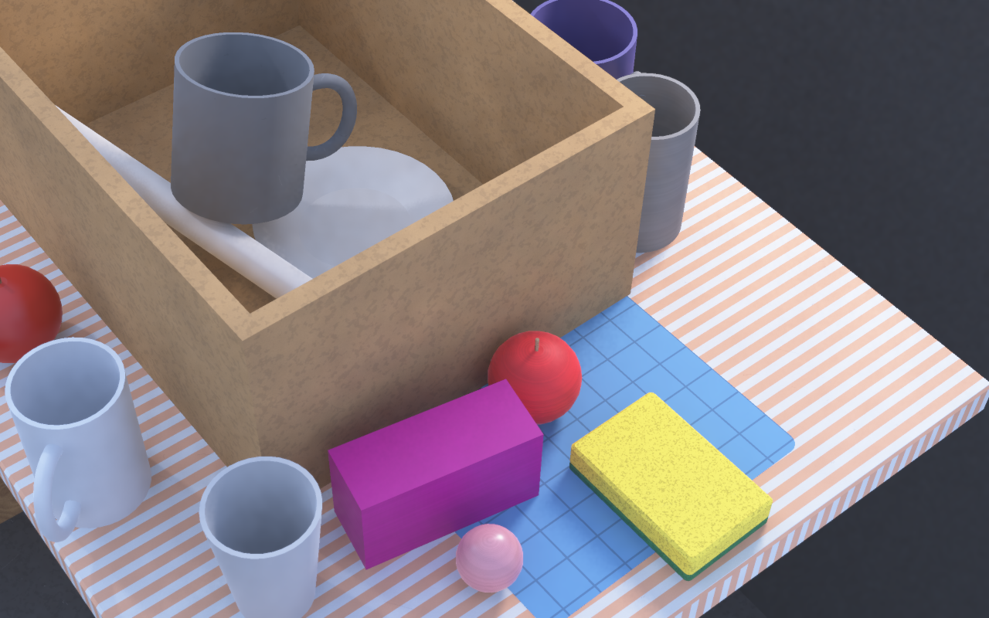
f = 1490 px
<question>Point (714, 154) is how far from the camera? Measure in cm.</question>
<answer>156.1 centimeters.</answer>
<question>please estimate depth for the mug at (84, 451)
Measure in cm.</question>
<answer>85.4 centimeters.</answer>
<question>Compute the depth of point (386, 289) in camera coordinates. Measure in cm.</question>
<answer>84.7 centimeters.</answer>
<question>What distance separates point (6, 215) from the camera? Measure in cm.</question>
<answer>108.4 centimeters.</answer>
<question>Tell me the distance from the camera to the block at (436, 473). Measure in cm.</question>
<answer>86.4 centimeters.</answer>
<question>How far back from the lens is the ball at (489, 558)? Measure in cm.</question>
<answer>85.9 centimeters.</answer>
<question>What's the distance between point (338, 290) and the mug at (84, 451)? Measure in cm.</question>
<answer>17.8 centimeters.</answer>
